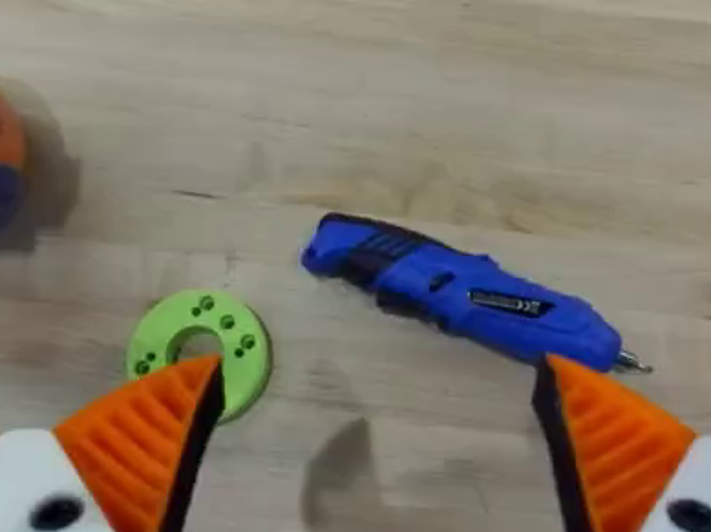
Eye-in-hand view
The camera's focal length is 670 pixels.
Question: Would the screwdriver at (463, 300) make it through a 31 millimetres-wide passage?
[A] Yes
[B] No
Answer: [B] No

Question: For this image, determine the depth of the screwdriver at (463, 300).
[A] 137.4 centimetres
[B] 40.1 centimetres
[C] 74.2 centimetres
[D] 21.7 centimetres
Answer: [B] 40.1 centimetres

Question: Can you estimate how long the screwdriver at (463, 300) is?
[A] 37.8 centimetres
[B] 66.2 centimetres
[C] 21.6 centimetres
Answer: [C] 21.6 centimetres

